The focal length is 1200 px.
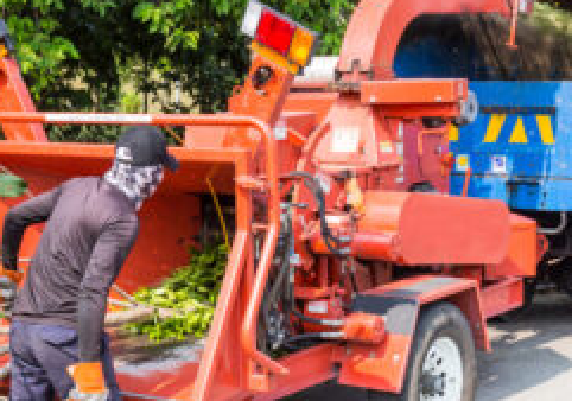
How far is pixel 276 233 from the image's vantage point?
5.23 m

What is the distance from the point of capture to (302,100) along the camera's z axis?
7423 mm

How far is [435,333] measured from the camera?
6149mm

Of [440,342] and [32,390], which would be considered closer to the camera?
[32,390]

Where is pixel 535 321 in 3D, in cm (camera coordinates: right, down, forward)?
(215, 105, 1035)

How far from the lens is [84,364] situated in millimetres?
4552

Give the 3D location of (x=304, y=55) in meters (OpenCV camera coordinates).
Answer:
(0.09, -0.68, 5.67)

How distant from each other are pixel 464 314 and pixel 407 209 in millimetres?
858

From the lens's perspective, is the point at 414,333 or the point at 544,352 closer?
the point at 414,333

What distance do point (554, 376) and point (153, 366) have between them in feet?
11.6

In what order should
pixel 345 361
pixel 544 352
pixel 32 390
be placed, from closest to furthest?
pixel 32 390, pixel 345 361, pixel 544 352

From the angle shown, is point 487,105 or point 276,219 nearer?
point 276,219

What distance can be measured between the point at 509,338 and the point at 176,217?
145 inches

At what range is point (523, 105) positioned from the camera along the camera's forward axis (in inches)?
351

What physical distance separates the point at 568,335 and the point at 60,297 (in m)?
5.95

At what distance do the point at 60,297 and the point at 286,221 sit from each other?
1.23m

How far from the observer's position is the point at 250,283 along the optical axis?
16.9ft

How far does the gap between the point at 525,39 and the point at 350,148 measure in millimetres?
3258

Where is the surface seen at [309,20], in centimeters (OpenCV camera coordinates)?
(19, -146, 979)

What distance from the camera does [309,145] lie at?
599cm

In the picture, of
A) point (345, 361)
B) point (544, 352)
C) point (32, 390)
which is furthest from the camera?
point (544, 352)

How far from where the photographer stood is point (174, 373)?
5622mm

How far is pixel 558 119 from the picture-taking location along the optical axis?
8.76 m
